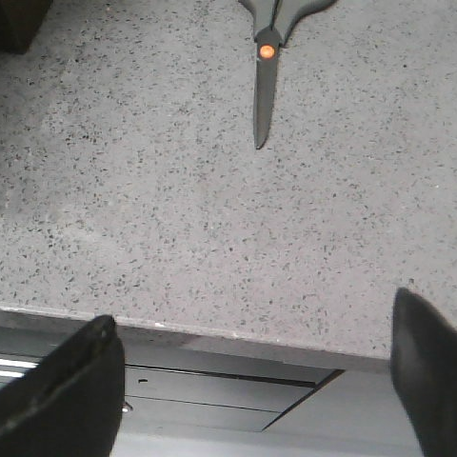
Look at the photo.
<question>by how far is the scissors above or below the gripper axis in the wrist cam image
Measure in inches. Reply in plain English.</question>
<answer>To bring the jaws onto the scissors vertically in the wrist view, the gripper should travel 3.5 inches up.</answer>
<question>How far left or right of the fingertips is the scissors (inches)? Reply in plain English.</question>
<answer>The side offset from the fingertips to the scissors works out to 0.5 inches right.</answer>
